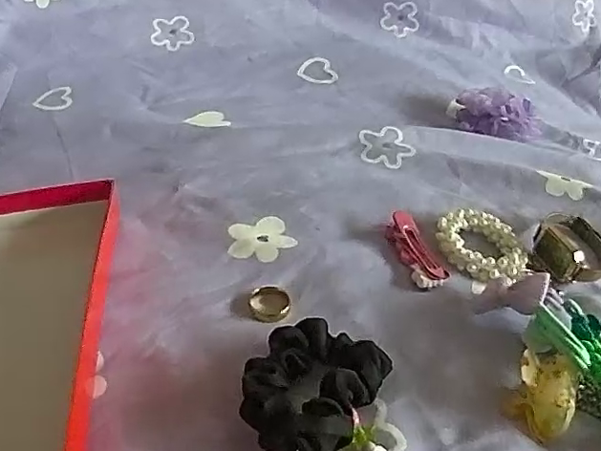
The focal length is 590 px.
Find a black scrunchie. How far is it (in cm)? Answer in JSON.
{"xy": [313, 431], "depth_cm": 22.5}
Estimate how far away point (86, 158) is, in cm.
43.7
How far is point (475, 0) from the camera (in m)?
0.55
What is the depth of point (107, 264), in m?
0.34
